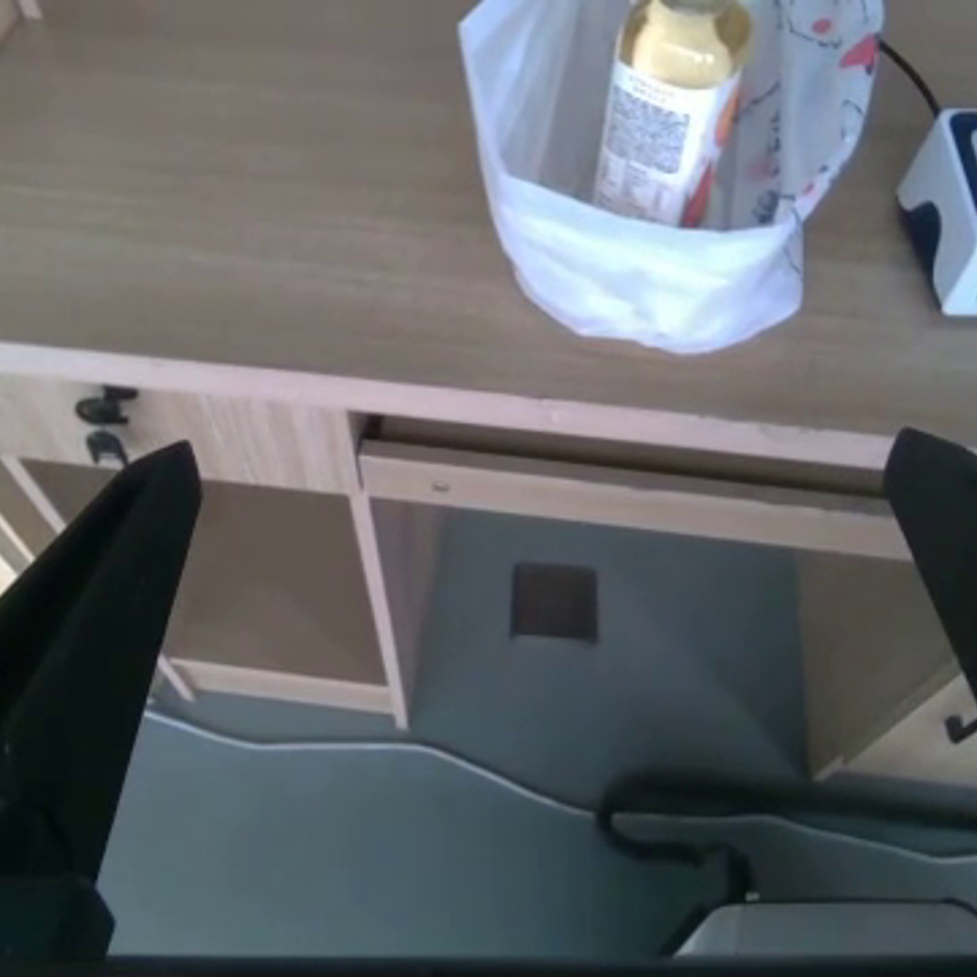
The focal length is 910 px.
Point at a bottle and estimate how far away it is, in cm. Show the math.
Location: (682, 55)
Endpoints: (611, 95), (730, 119)
Size in the image = √((730 − 611)² + (119 − 95)²) = 121 px
True size ≈ 6.1 cm
Depth = focal length × true size ÷ size in the image = 910 × 6.1 ÷ 121 = 45.9 cm
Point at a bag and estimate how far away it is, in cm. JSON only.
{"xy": [677, 289], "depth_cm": 44.2}
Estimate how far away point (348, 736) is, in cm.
109.1
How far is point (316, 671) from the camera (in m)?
1.003
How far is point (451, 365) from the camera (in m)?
0.488
